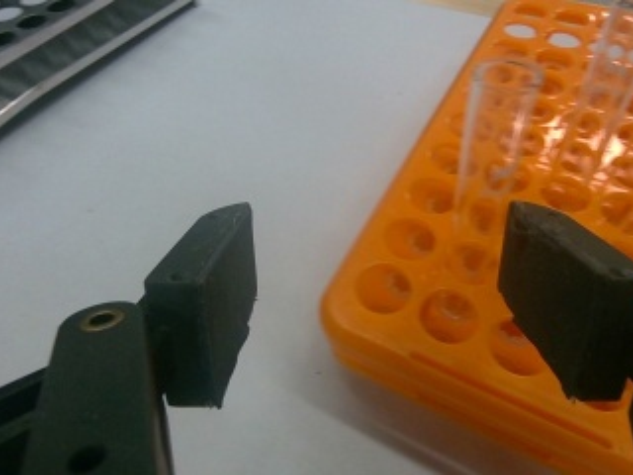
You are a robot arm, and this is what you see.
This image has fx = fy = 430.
- the point at (119, 32) z distance from camera: 32.8 centimeters.
- estimated 3D distance, the orange rack near (562, 198) to the point at (347, 226): 9.9 centimeters.
- the orange rack near (562, 198) depth estimate: 15.7 centimeters.
- the point at (24, 159) depth beyond the point at (580, 424): 16.3 centimeters.
- 3D dist the point at (580, 424) to the point at (119, 32): 36.8 centimeters.
- extra camera distance the point at (97, 187) compared to the point at (347, 226): 3.5 centimeters.
- the point at (359, 430) range from camera: 16.0 centimeters.
- camera depth of the point at (535, 325): 8.5 centimeters.
